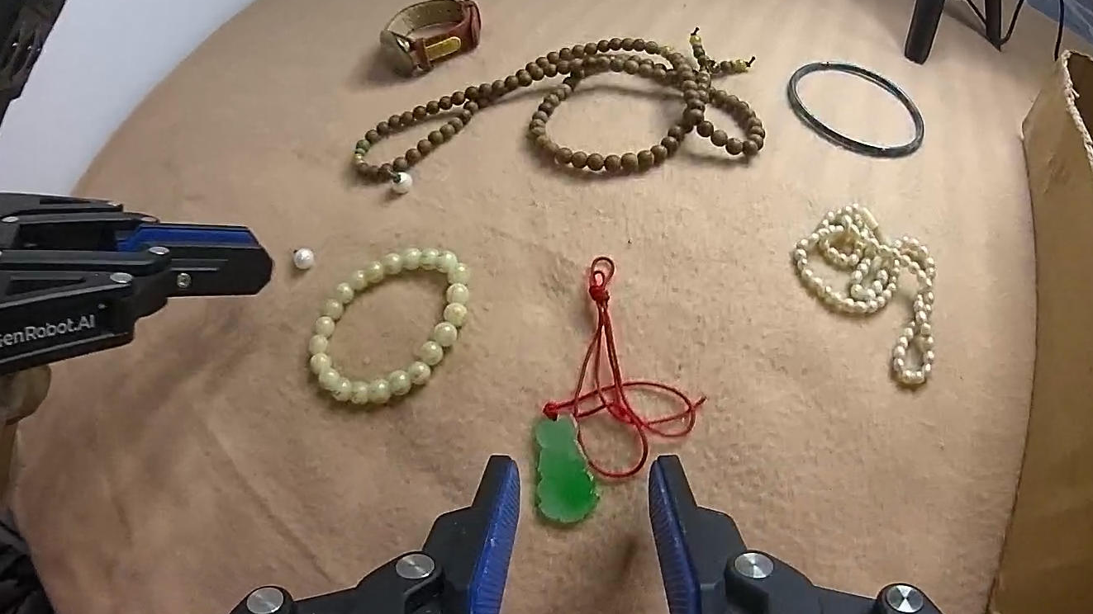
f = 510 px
Can you tell how far the green jade pendant is from the camera? Looks like 13.7 centimetres.
gripper aperture needed for the green jade pendant? It measures about 1.4 centimetres.
From this vantage point, how far off is the brown-strapped watch? 23.0 centimetres, roughly.
